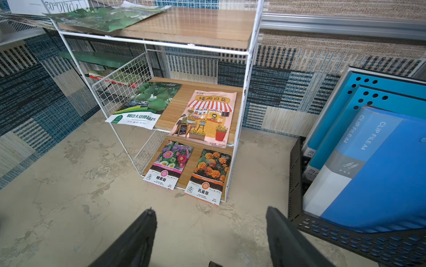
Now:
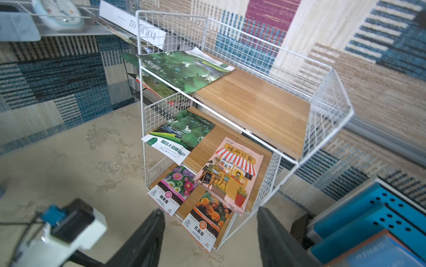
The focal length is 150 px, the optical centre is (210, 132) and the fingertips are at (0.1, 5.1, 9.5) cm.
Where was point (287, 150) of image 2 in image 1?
[233, 42]
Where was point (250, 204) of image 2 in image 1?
[231, 136]
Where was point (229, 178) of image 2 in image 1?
[205, 122]
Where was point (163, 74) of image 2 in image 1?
[81, 24]
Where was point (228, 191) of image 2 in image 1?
[206, 132]
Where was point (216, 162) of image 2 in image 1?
[189, 114]
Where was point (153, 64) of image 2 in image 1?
[68, 20]
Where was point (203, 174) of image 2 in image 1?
[178, 128]
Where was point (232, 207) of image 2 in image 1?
[214, 143]
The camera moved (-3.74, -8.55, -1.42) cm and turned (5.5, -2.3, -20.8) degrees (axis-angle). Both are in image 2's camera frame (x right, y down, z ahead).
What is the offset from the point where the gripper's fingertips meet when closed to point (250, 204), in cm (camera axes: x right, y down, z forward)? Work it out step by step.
Match in image 1: (231, 136)
Lens distortion: small, but non-square pixels can throw off triangulation
Depth by eye ~ 30.4 cm
Right of the camera ~ 8.1 cm
Down from the camera ~ 13.7 cm
Offset = (right, down, depth) - fingertips = (8.1, 13.7, 30.4) - (0.1, 5.1, 9.5) = (8.0, 8.6, 20.9) cm
Would the fingertips close on that exact spot? no
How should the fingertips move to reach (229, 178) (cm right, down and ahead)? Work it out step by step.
Match in image 1: (205, 122)
Lens distortion: small, but non-square pixels can throw off triangulation
Depth by eye ~ 33.2 cm
Right of the camera ~ 4.2 cm
Down from the camera ~ 9.6 cm
Offset = (right, down, depth) - fingertips = (4.2, 9.6, 33.2) - (0.1, 5.1, 9.5) = (4.1, 4.5, 23.7) cm
Would the fingertips close on that exact spot? no
